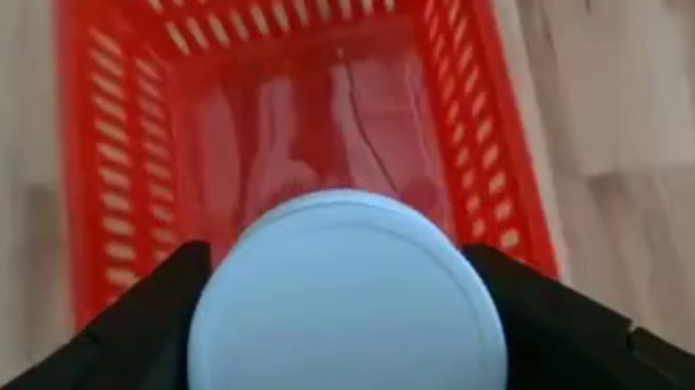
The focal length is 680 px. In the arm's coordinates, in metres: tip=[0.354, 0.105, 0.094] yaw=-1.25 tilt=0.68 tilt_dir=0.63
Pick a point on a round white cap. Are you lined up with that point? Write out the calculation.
Round white cap: pixel (347, 351)
Going straight down, the gripper lands at: (349, 266)
Offset right in the picture ≈ 0.004 m
Offset up in the picture ≈ -0.013 m
Picture right, in the arm's axes = (cos(yaw), sin(yaw)) = (cos(-1.25), sin(-1.25)) = (0.315, -0.949)
Picture up, in the arm's axes = (-sin(yaw), cos(yaw)) = (0.949, 0.315)
Move = offset right × picture right + offset up × picture up = 0.004 × (0.315, -0.949) + (-0.013) × (0.949, 0.315) = (-0.011, -0.008) m
Target = tip + move = (0.354, 0.105) + (-0.011, -0.008) = (0.343, 0.097) m
Distance to move = √((-0.011)² + (-0.008)²) = 0.014 m
Lined up (within 0.02 m)? 0.014 < 0.02, so yes
